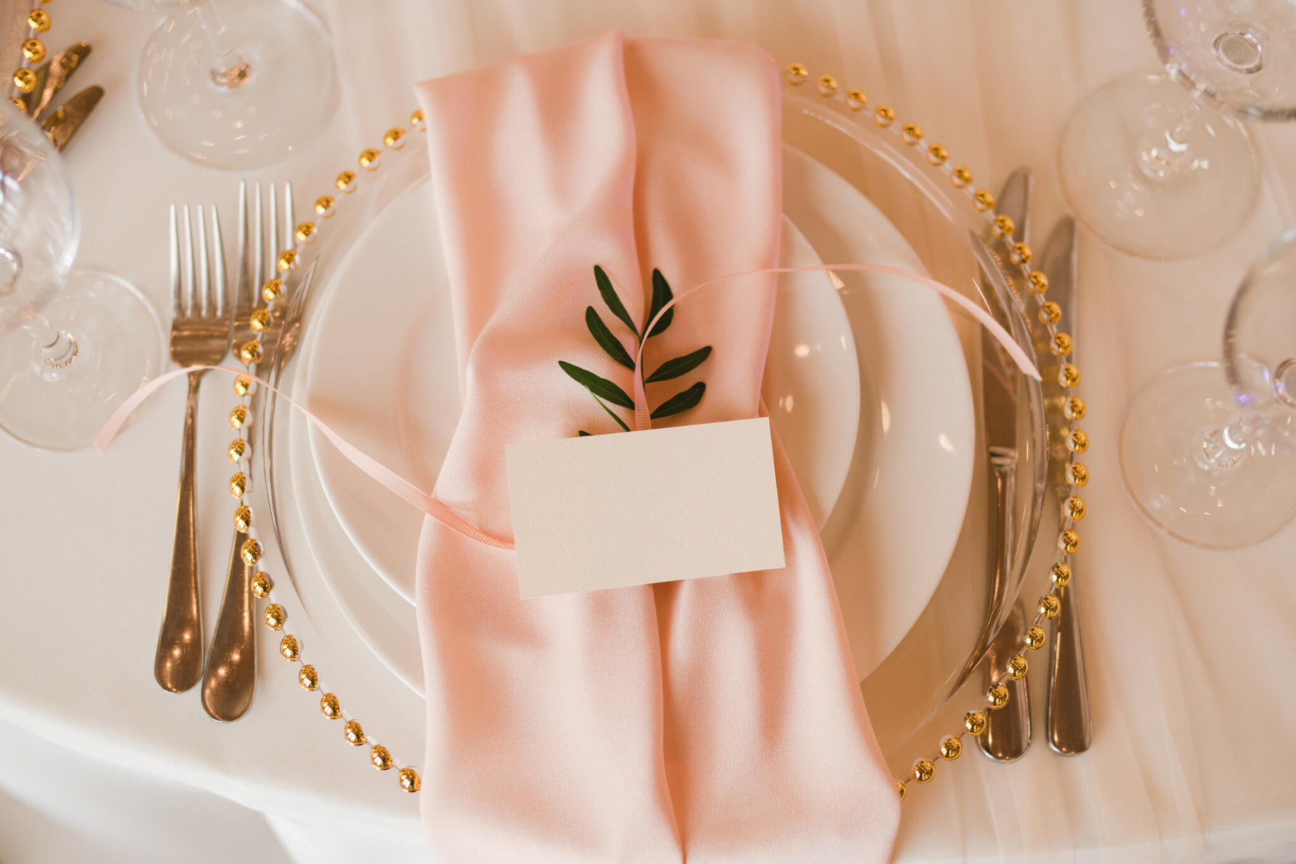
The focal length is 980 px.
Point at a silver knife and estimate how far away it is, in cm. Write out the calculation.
Location: (1003, 478)
Opposite edges: (1003, 758), (1014, 172)
Apparent size = √((1014 - 1003)² + (758 - 172)²) = 586 px
Physical size ≈ 23.0 cm
Depth = focal length × physical size / apparent size = 980 × 23.0 / 586 = 38.5 cm
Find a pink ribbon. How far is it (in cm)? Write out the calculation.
Location: (645, 420)
Opposite edges: (101, 452), (989, 316)
Apparent size = √((989 - 101)² + (452 - 316)²) = 898 px
Physical size ≈ 31.8 cm
Depth = focal length × physical size / apparent size = 980 × 31.8 / 898 = 34.7 cm
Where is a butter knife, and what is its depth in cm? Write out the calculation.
Location: (1068, 621)
Opposite edges: (1060, 221), (1068, 752)
Apparent size = √((1068 - 1060)² + (752 - 221)²) = 531 px
Physical size ≈ 20.8 cm
Depth = focal length × physical size / apparent size = 980 × 20.8 / 531 = 38.4 cm
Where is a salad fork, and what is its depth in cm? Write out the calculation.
Location: (192, 348)
Opposite edges: (176, 691), (200, 209)
Apparent size = √((200 - 176)² + (691 - 209)²) = 483 px
Physical size ≈ 19.6 cm
Depth = focal length × physical size / apparent size = 980 × 19.6 / 483 = 39.8 cm
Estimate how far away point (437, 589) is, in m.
0.342
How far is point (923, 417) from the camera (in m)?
0.371
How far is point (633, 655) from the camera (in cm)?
33.9
